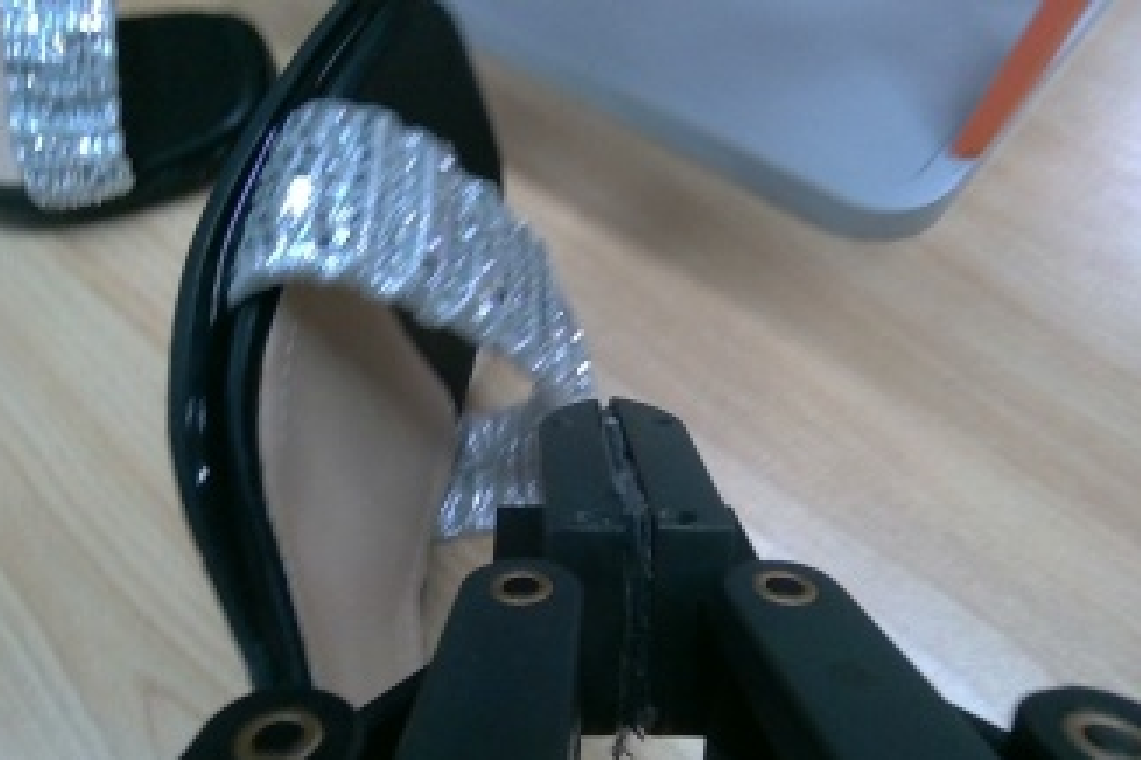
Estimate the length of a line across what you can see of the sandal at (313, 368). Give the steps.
Real span ≈ 6.4 cm
Edge pixels: (172, 426), (548, 273)
Apparent span = √((548 − 172)² + (426 − 273)²) = 406 px
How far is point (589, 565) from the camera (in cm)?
7.8
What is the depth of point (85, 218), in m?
0.24
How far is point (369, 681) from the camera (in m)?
0.13
